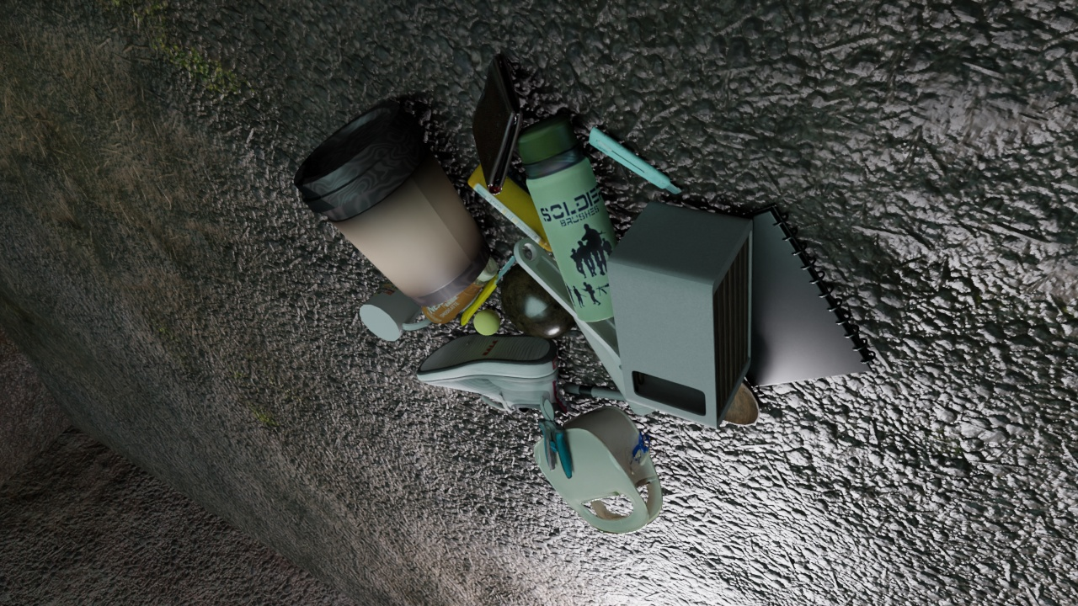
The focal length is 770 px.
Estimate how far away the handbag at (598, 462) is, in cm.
121.5
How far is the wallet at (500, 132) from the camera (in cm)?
86.6
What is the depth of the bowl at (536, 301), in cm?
107.4
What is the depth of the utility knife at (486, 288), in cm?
112.8
